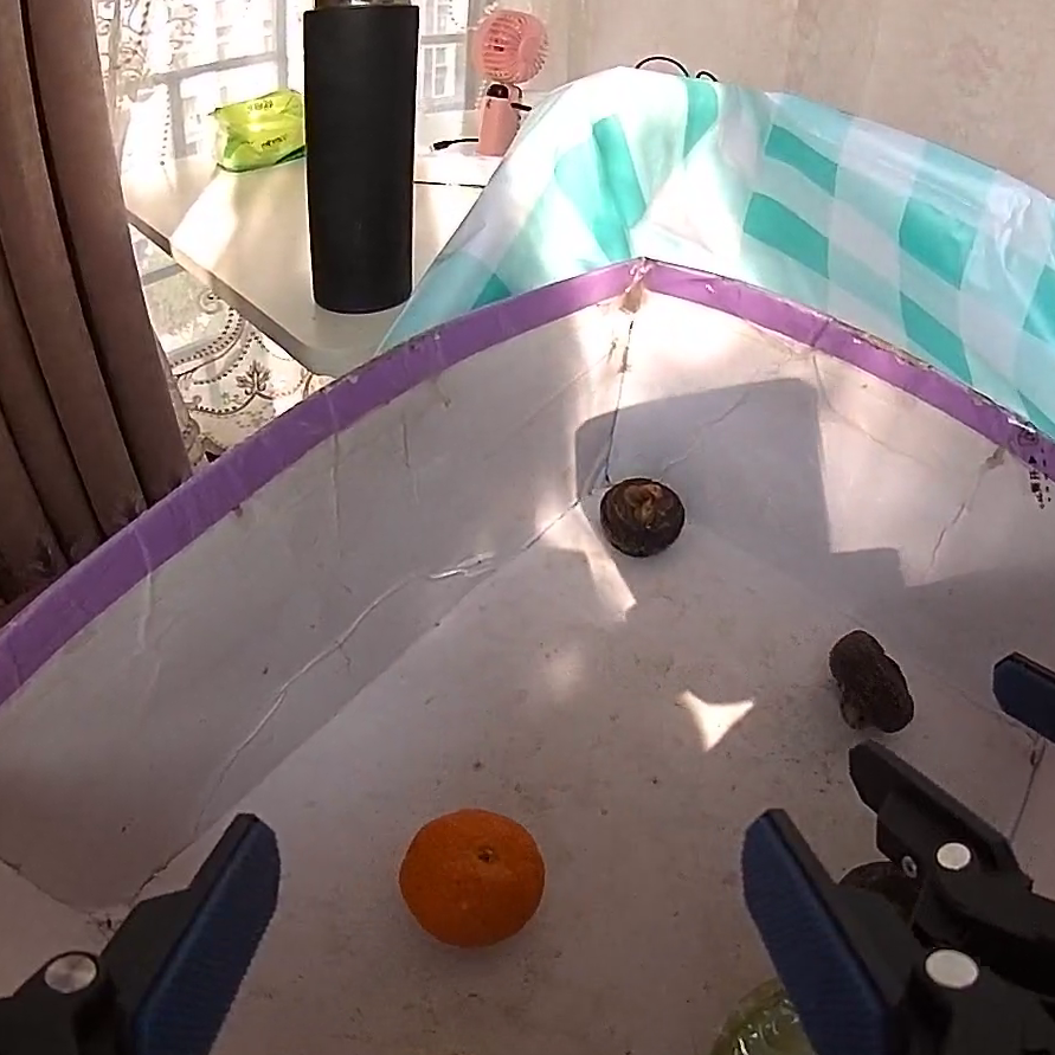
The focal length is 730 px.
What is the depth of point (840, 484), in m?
0.27
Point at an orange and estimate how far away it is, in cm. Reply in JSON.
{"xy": [471, 879], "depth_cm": 19.6}
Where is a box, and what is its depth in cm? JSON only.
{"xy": [66, 616], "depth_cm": 14.8}
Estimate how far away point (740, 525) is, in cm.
31.3
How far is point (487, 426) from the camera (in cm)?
25.2
